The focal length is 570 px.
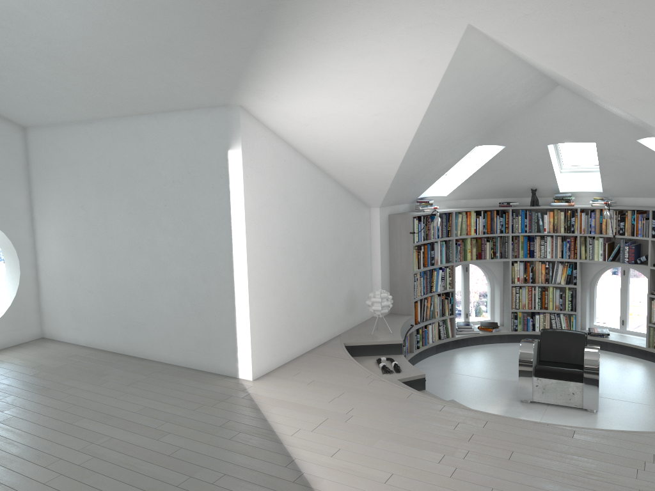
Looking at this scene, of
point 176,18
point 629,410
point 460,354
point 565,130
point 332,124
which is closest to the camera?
point 176,18

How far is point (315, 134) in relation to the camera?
5.52 metres

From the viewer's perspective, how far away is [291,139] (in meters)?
5.73

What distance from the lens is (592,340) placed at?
8164mm

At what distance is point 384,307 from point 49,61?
4359 mm

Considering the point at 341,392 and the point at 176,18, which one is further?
the point at 341,392

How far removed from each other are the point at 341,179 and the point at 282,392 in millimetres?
2619

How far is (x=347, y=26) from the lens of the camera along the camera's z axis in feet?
12.2

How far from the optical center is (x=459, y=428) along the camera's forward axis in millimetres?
4328

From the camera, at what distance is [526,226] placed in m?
8.41

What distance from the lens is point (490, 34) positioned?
139 inches

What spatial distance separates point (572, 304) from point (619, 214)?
1.46 meters

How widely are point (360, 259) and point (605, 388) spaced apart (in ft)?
10.8

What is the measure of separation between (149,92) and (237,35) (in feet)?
5.15

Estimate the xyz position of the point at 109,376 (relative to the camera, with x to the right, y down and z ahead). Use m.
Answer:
(-2.20, 1.49, 5.70)

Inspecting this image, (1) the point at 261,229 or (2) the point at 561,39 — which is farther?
(1) the point at 261,229

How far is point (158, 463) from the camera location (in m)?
3.94

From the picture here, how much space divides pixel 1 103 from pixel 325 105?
382 cm

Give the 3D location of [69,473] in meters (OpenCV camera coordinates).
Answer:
(-1.75, 1.67, 3.85)

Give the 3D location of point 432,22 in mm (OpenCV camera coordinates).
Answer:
(656, -1283, 3533)

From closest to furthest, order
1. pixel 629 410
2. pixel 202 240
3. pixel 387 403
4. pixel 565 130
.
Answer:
pixel 387 403
pixel 202 240
pixel 629 410
pixel 565 130

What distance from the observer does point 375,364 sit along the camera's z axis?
20.7 feet

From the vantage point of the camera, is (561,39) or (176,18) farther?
(176,18)
